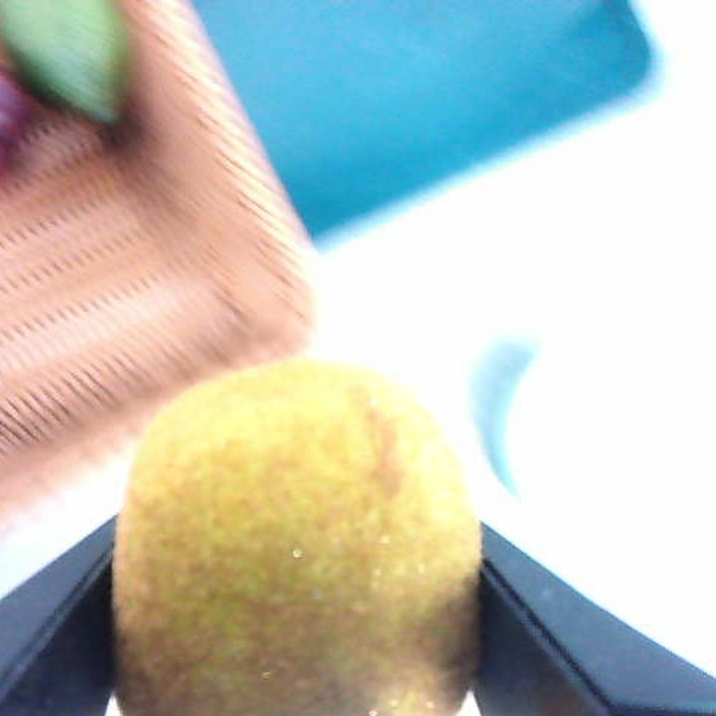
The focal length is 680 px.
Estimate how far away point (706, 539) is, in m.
0.39
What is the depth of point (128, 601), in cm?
8.7
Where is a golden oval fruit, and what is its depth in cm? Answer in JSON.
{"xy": [297, 541], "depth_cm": 8.0}
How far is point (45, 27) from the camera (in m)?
0.30
